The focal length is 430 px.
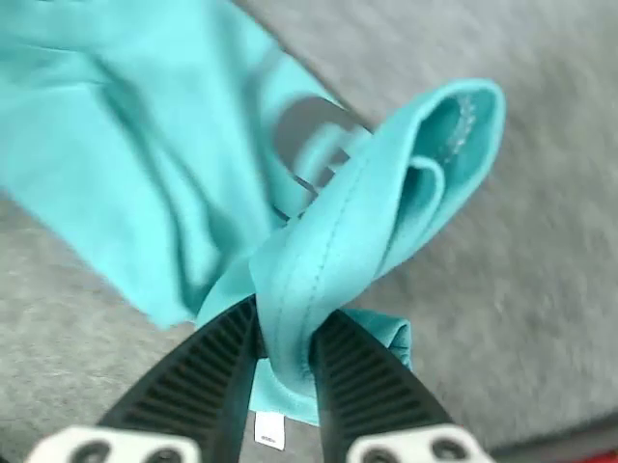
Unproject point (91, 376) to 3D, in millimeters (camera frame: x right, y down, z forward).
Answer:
(-129, 82, 248)

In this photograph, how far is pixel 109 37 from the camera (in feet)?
0.644

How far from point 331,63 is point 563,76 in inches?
4.56

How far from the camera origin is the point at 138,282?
0.230 meters

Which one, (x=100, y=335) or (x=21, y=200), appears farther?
(x=100, y=335)

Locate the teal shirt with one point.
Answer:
(367, 212)

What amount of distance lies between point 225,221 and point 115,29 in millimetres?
98

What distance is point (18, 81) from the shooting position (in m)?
0.199

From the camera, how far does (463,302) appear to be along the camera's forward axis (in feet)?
0.825

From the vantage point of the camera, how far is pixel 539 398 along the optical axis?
0.276m

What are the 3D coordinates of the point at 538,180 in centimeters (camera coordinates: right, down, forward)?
(11.7, -2.7, 23.3)

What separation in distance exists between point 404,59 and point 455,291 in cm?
12.9

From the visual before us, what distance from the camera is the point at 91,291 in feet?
0.764

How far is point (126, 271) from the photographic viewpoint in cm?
23.0

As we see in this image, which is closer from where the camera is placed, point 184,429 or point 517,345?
point 184,429

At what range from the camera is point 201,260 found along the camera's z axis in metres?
0.221

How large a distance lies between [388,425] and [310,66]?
17.1 centimetres

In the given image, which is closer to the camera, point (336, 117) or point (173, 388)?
point (173, 388)
